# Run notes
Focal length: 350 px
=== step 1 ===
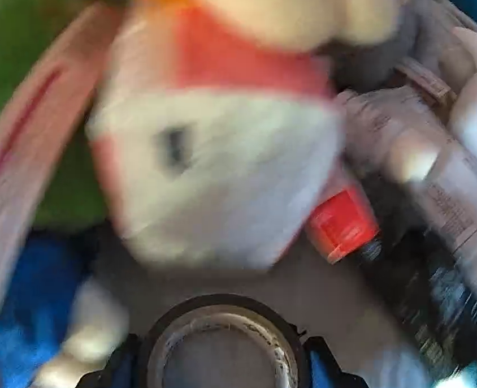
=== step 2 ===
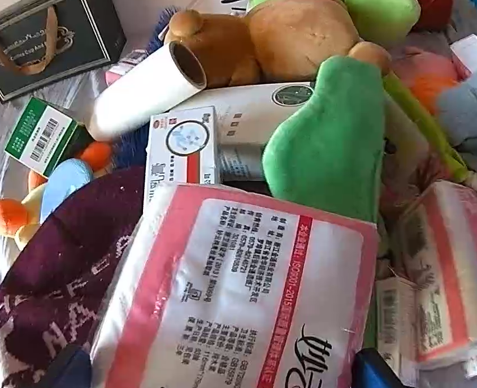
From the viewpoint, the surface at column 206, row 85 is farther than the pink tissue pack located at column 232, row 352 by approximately 16.6 cm.
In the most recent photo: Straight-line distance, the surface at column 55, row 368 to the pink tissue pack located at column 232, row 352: 5.2 cm.
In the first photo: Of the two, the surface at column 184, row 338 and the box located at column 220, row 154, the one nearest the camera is the box located at column 220, row 154.
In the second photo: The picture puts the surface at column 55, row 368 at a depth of 7.9 cm.
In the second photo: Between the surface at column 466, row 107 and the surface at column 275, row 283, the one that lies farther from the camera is the surface at column 466, row 107.
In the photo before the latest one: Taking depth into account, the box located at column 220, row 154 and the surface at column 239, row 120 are 1.0 cm apart.
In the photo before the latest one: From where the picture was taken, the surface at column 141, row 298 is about 11.4 cm away.
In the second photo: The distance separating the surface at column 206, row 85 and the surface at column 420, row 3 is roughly 50.3 cm.
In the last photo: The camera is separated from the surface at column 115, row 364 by 9.4 cm.
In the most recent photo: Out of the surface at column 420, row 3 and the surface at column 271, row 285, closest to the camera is the surface at column 271, row 285.
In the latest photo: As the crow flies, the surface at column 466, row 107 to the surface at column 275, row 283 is 23.4 cm.
